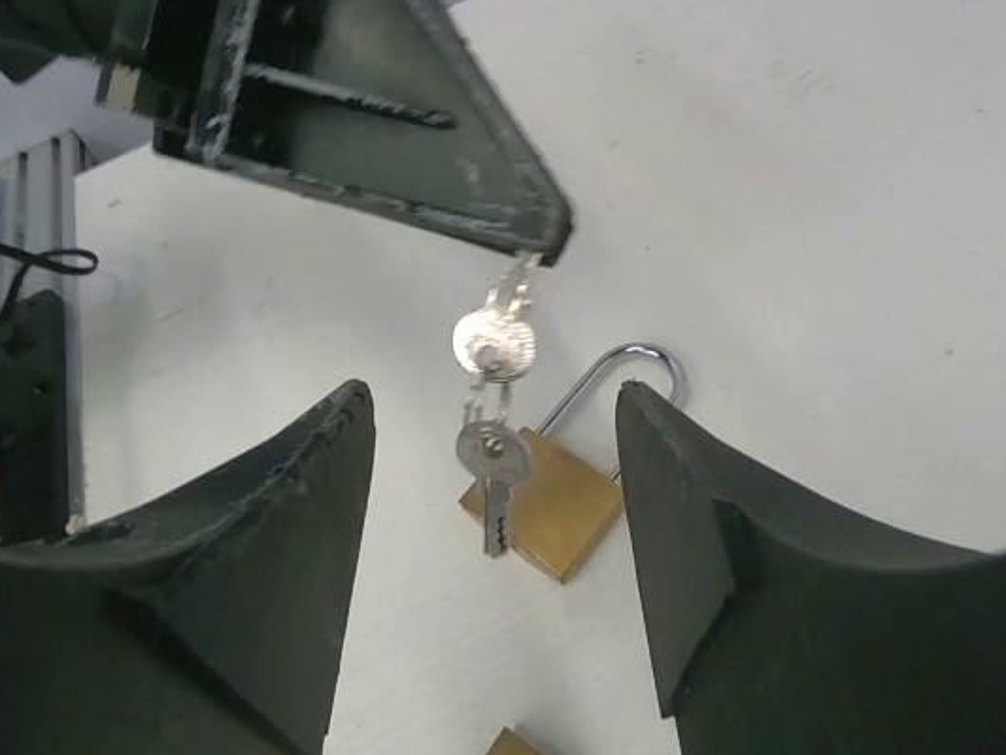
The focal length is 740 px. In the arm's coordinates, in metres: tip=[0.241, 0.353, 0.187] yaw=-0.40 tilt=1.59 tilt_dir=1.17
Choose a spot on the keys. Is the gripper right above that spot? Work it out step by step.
Keys: at (497, 348)
Going straight down, the gripper lands at: (597, 645)
Offset right in the picture ≈ -0.001 m
Offset up in the picture ≈ 0.019 m
Picture right, in the arm's axes = (cos(yaw), sin(yaw)) = (cos(-0.40), sin(-0.40)) = (0.921, -0.389)
Picture up, in the arm's axes = (-sin(yaw), cos(yaw)) = (0.389, 0.921)
Move = offset right × picture right + offset up × picture up = -0.001 × (0.921, -0.389) + 0.019 × (0.389, 0.921) = (0.006, 0.018) m
New position = tip + move = (0.241, 0.353) + (0.006, 0.018) = (0.247, 0.371) m
Distance to move = √(0.006² + 0.018²) = 0.019 m
Lined up (within 0.02 m)? 0.019 < 0.02, so yes
